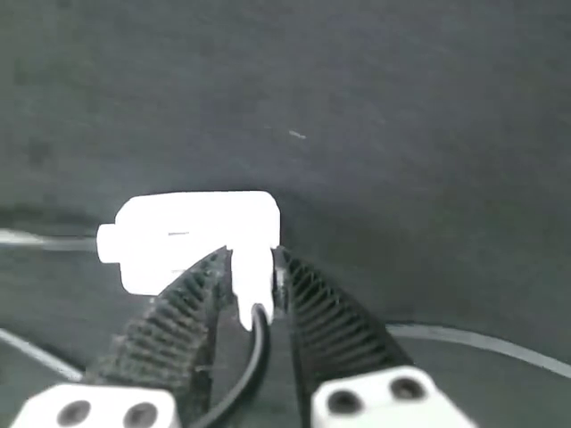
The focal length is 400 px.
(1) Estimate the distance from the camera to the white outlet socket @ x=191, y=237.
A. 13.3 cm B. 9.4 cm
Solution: A.
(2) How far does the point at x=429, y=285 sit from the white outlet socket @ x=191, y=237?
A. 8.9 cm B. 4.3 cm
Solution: A.
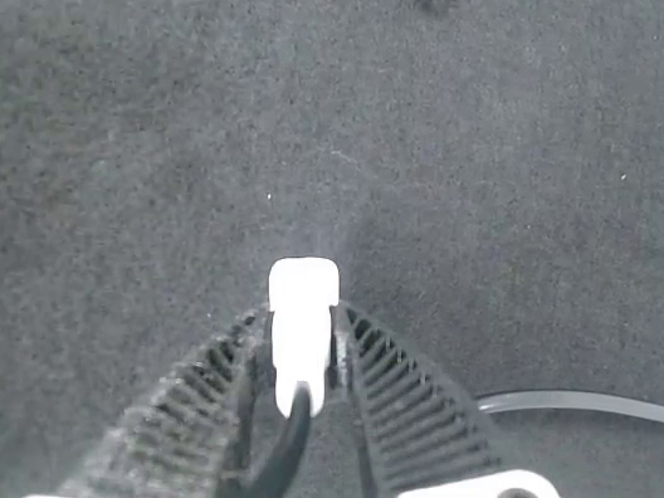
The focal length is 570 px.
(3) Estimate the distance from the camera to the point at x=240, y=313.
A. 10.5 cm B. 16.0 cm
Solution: B.
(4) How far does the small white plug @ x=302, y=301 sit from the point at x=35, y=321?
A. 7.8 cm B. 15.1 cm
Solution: A.
